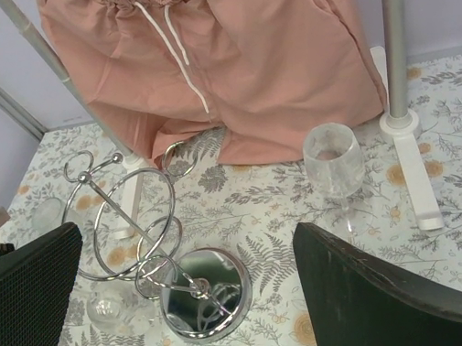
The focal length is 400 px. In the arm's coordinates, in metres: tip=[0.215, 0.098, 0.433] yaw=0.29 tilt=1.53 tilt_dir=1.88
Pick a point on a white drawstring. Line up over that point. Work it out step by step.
White drawstring: pixel (138, 5)
Going straight down, the gripper lands: below the image
Gap right in the image: about -0.112 m
Gap up in the image: about 0.405 m
Image right, in the arm's axes = (cos(yaw), sin(yaw)) = (cos(0.29), sin(0.29)) = (0.958, 0.286)
Image up, in the arm's axes = (-sin(yaw), cos(yaw)) = (-0.286, 0.958)
Move = gap right * image right + gap up * image up = -0.112 * (0.958, 0.286) + 0.405 * (-0.286, 0.958) = (-0.223, 0.356) m
Goal = tip + move = (0.215, 0.098) + (-0.223, 0.356) = (-0.008, 0.454) m
Length of the move = sqrt((-0.223)^2 + 0.356^2) = 0.420 m
Lined up before the move (within 0.02 m)? 0.420 >= 0.02, so no
